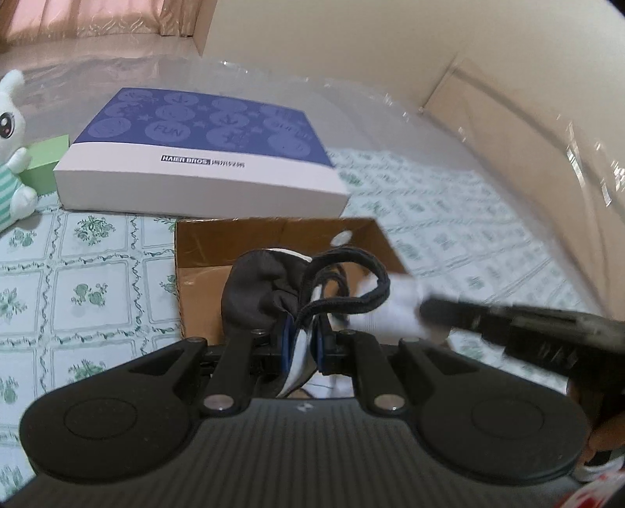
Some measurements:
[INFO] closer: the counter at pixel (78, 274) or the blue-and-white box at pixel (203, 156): counter
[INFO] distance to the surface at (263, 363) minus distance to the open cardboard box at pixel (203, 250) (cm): -17.4
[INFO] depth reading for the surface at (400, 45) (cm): 109.2
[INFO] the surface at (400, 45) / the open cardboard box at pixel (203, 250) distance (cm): 139.4
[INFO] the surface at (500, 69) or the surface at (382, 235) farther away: surface at (500, 69)
